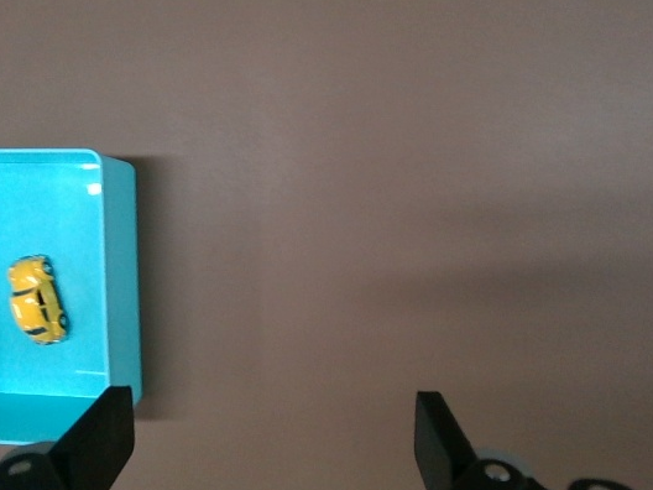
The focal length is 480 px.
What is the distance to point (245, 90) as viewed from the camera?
21.83 inches

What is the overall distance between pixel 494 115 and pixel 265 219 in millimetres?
289

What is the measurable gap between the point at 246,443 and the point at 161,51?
49.3 centimetres

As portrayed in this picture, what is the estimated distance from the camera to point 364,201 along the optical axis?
1.856 ft

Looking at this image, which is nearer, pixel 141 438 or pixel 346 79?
pixel 346 79

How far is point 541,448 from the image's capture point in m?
0.59

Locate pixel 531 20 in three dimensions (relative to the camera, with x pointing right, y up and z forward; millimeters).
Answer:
(228, 250, 536)

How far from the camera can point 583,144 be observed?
0.55m

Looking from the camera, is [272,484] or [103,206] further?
[272,484]

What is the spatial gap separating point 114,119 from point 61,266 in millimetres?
197

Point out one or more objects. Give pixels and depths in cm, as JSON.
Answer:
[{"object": "bin", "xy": [120, 269], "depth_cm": 52.4}]

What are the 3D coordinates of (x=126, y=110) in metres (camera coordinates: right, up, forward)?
(-0.240, 0.161, 0.562)

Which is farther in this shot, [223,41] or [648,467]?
[648,467]

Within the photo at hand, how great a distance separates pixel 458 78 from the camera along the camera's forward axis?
0.55m

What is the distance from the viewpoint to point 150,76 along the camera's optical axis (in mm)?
556

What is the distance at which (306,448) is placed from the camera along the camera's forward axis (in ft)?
1.99

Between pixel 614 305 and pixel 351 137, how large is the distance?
36.2cm

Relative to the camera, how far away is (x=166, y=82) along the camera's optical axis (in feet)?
1.82
